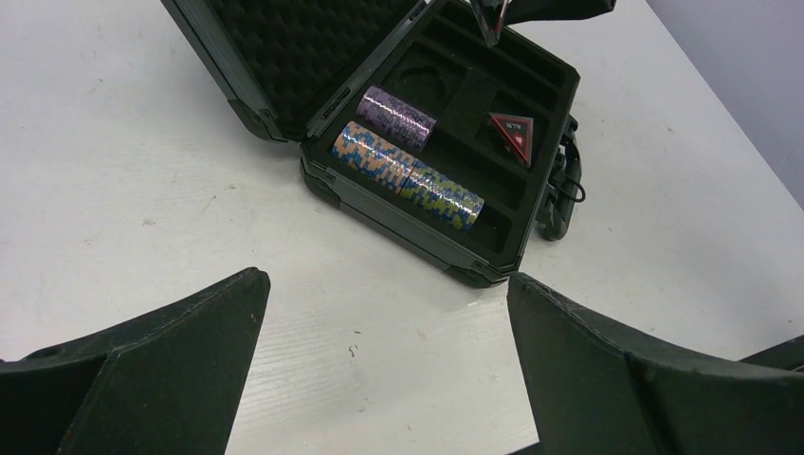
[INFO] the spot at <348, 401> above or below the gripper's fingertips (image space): below
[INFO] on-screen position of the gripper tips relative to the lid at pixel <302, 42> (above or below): below
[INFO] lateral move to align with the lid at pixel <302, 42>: 7.8 centimetres to the left
